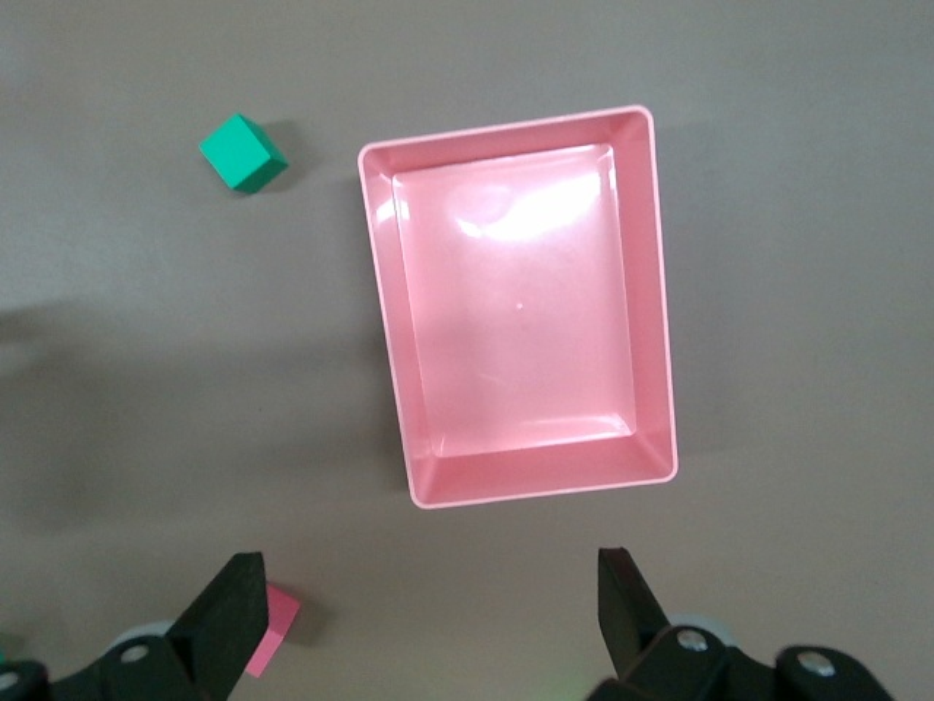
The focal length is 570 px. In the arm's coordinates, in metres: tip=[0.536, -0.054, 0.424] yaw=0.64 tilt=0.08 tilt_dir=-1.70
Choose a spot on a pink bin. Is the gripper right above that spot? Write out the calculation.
Pink bin: pixel (517, 232)
Where the gripper would land: (479, 338)
Gap right in the picture ~ 0.039 m
Gap up in the picture ~ 0.107 m
Picture right, in the arm's axes = (cos(yaw), sin(yaw)) = (cos(0.64), sin(0.64)) = (0.802, 0.597)
Picture up, in the arm's axes = (-sin(yaw), cos(yaw)) = (-0.597, 0.802)
Move = gap right * picture right + gap up * picture up = 0.039 * (0.802, 0.597) + 0.107 * (-0.597, 0.802) = (-0.033, 0.109) m
Goal = tip + move = (0.536, -0.054) + (-0.033, 0.109) = (0.503, 0.055) m
Distance to move = sqrt((-0.033)**2 + 0.109**2) = 0.114 m
Lined up (within 0.02 m)? 0.114 >= 0.02, so no
